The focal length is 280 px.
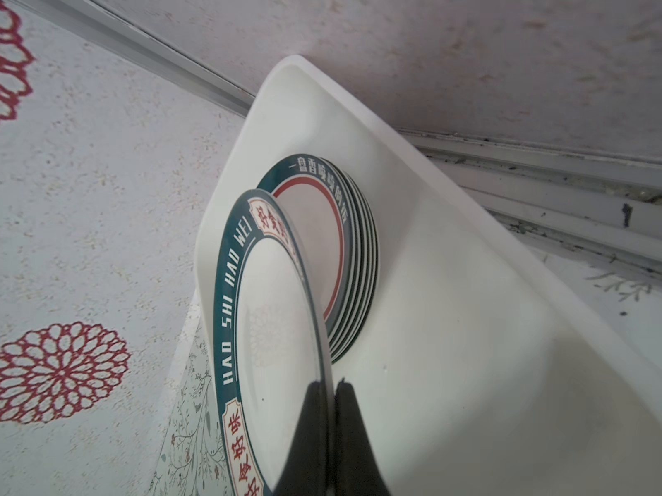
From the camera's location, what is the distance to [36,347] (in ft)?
1.330

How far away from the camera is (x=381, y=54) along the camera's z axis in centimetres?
17.8

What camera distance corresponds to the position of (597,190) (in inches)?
7.10

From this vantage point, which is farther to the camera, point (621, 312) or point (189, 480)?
point (189, 480)

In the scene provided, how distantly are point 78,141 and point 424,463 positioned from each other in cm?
49.6

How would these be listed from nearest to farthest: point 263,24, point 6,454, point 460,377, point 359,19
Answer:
point 359,19 → point 460,377 → point 263,24 → point 6,454

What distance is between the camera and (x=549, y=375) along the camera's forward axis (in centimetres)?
14.2

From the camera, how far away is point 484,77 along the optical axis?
155 millimetres

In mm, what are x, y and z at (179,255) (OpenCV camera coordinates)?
(-264, 12, 484)

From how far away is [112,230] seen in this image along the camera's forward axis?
0.412 m

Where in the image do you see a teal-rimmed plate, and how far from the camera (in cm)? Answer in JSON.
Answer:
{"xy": [272, 326], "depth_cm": 18.9}

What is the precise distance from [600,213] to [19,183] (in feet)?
1.887

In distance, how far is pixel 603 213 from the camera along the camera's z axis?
173 millimetres

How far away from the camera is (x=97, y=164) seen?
1.226ft

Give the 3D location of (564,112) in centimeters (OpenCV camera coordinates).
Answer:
(13.2, -7.1, 15.5)

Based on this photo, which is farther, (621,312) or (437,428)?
(437,428)

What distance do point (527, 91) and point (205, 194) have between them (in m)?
0.457

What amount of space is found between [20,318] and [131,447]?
1.085 feet
